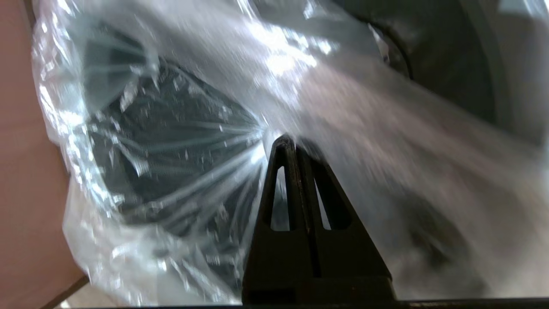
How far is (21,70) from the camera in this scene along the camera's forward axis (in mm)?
508

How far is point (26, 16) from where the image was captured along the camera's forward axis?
0.50 metres

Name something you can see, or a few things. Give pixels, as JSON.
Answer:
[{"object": "star-gathered seal", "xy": [253, 150]}]

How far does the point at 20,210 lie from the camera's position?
54.5 centimetres

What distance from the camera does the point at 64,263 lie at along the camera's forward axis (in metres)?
0.65

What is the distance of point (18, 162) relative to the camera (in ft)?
1.73
